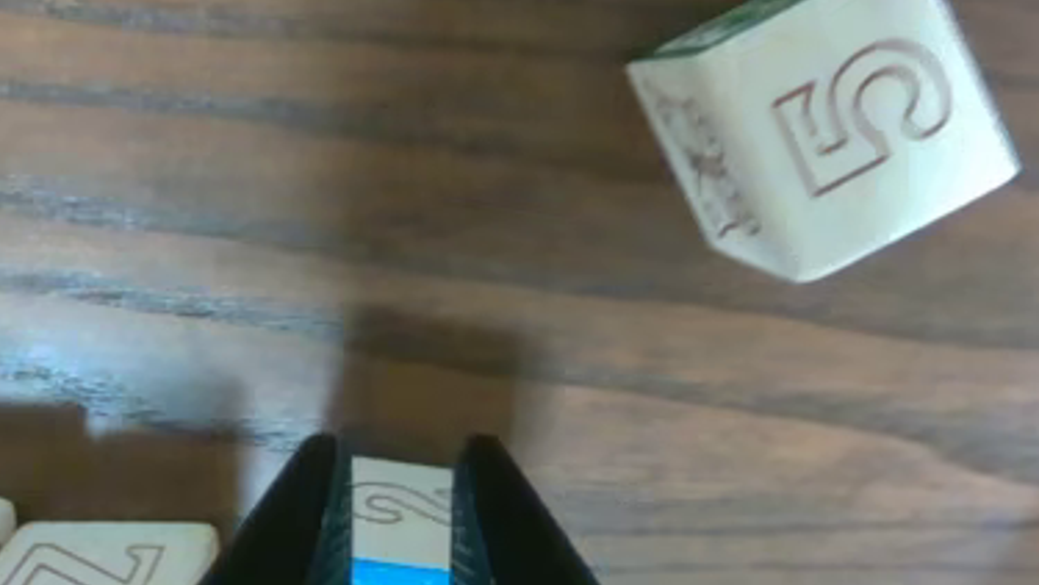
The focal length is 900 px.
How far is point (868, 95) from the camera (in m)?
0.102
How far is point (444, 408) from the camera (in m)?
0.135
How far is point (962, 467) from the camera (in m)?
0.138
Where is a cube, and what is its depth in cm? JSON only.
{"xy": [821, 112], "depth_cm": 10.2}
